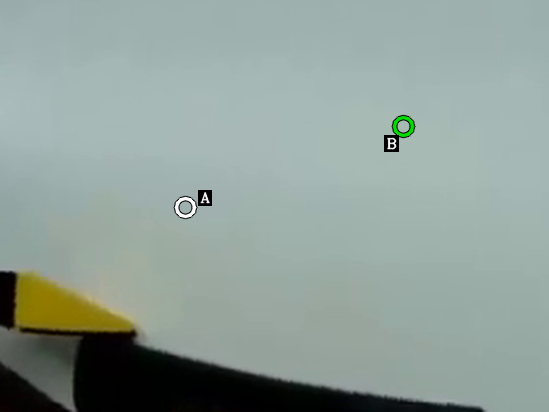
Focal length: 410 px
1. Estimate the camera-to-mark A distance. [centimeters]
It's about 16.7 cm away.
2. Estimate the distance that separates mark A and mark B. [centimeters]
9.2 cm or so.
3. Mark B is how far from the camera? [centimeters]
Looks like 14.5 cm.
